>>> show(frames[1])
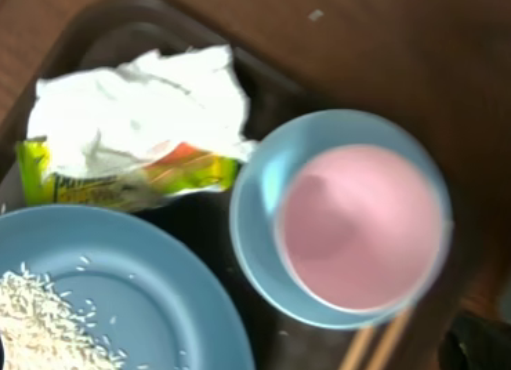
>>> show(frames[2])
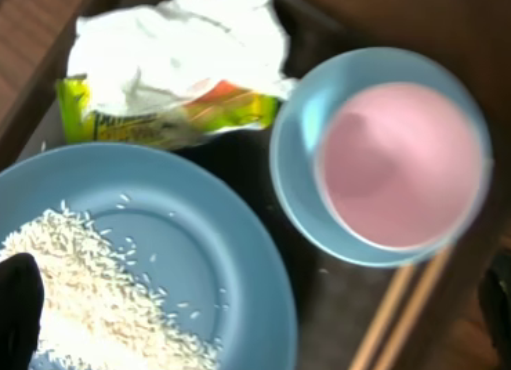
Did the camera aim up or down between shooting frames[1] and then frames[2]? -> down
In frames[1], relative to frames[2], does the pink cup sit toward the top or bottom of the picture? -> bottom
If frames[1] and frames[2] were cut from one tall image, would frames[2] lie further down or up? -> down
